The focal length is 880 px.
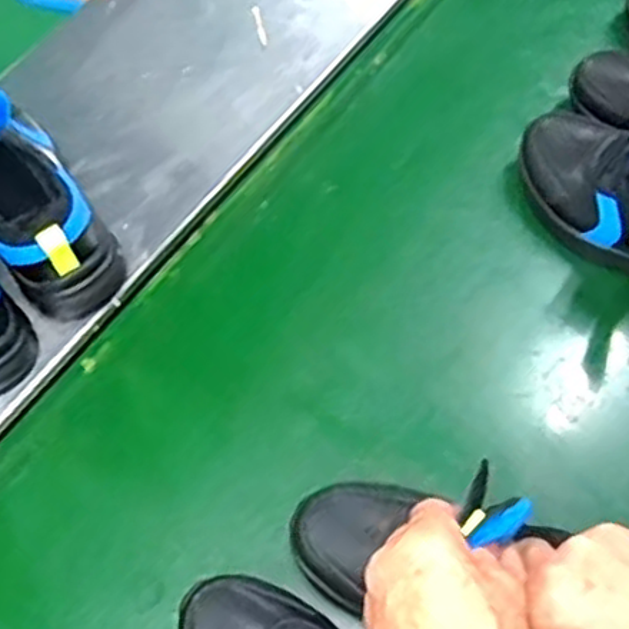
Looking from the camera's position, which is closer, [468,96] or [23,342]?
[23,342]

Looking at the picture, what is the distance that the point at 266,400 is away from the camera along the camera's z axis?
67.1cm

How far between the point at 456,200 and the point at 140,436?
1.128 feet

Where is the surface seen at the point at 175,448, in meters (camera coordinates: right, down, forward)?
(-0.102, 0.100, 0.655)

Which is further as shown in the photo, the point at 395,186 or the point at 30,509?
the point at 395,186

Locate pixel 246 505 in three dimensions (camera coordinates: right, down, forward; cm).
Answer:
(-4.9, 13.9, 63.6)

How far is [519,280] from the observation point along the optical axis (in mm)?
745

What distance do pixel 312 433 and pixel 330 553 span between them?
119 mm

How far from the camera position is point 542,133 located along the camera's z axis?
0.76 meters

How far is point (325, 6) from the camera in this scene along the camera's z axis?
87.3 centimetres

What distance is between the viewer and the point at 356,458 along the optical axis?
65.5cm

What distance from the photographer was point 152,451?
0.66 meters

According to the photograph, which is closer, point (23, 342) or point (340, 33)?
point (23, 342)

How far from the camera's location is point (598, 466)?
2.088 feet

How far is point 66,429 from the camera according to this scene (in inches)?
26.60

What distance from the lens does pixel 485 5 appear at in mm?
909

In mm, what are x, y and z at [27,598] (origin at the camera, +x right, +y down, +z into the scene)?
(-198, 198, 618)

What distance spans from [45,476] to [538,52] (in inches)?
23.39

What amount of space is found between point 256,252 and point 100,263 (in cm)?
12.6

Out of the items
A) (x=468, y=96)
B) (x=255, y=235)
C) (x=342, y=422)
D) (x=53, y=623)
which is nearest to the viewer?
(x=53, y=623)

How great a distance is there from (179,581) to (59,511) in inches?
4.09

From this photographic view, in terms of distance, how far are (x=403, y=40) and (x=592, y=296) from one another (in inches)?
12.86

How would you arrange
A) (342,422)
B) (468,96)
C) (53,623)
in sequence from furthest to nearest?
(468,96), (342,422), (53,623)
